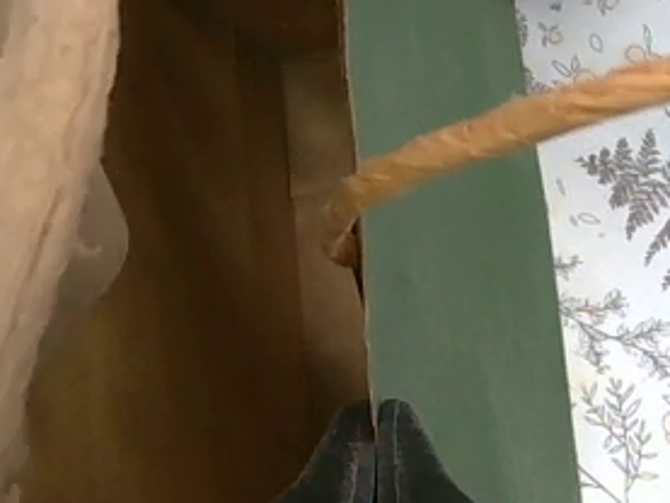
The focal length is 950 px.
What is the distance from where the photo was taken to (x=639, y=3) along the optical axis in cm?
41.1

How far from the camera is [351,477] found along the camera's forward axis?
108 mm

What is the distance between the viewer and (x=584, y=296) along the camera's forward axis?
0.394 m

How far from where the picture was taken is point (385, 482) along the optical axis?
4.24 inches

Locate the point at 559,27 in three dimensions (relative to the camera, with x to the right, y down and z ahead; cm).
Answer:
(9.9, -9.8, 41.7)

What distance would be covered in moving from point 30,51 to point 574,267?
1.139 feet

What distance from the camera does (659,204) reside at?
39.4cm

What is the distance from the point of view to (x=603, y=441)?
0.382 m

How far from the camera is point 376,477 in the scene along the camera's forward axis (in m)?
0.109

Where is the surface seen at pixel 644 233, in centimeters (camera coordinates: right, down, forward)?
(13.0, -0.8, 39.3)

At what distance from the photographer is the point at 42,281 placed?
6.9 cm

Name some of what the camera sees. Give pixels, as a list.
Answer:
- green wall (460, 303)
